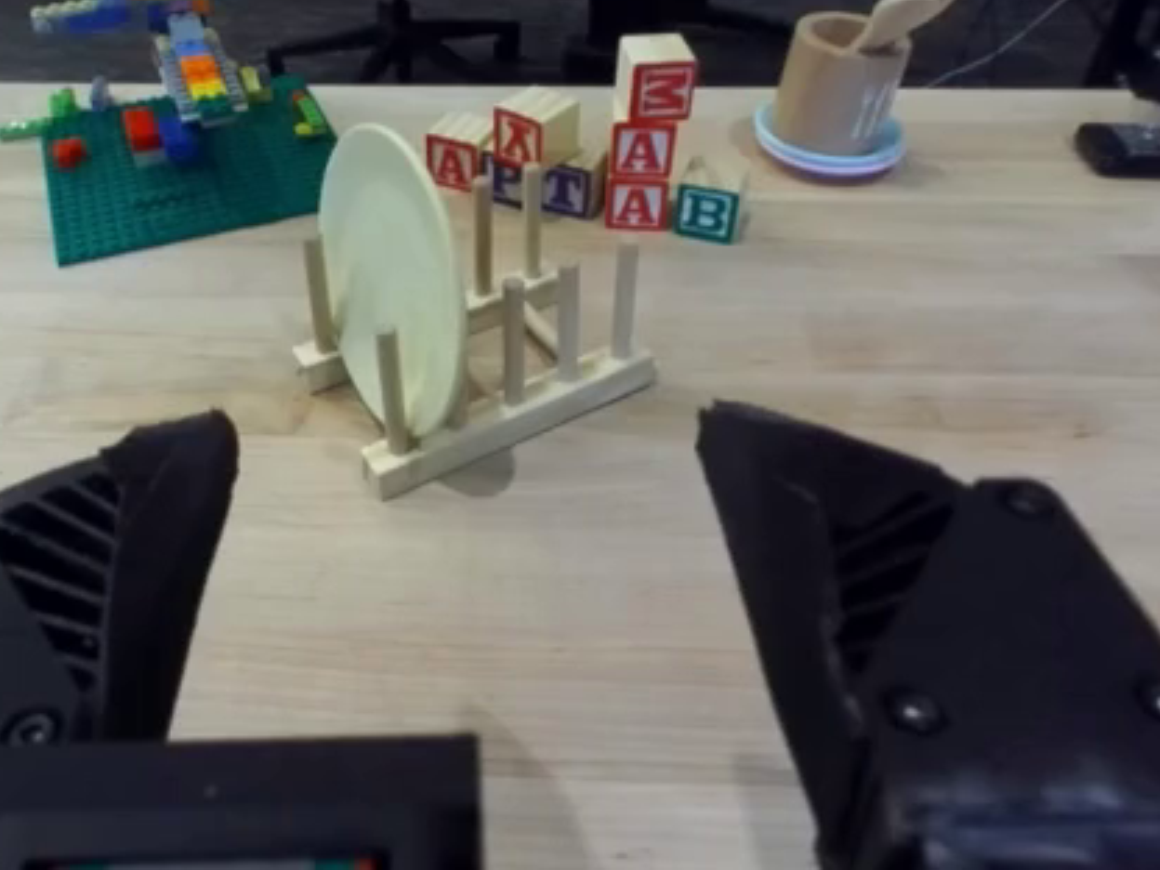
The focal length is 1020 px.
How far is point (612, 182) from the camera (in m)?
0.497
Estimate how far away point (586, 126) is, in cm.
59.5
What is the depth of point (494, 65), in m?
2.495
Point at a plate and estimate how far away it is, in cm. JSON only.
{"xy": [383, 218], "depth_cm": 36.7}
